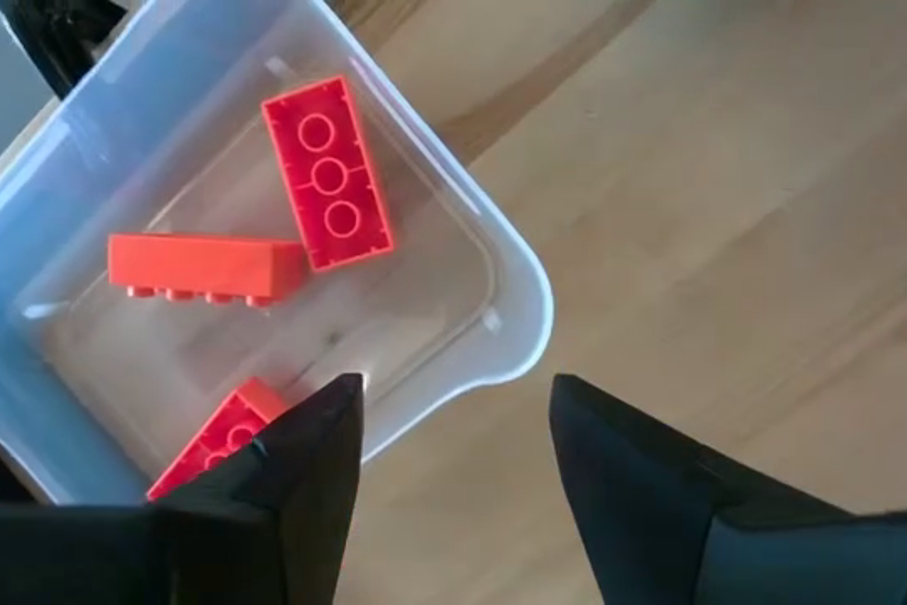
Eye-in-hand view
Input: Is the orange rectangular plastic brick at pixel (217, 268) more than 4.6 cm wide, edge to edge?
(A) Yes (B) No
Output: (B) No
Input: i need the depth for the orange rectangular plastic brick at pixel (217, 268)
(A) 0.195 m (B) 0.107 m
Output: (A) 0.195 m
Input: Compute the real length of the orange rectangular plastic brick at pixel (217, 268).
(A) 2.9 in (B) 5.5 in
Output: (A) 2.9 in
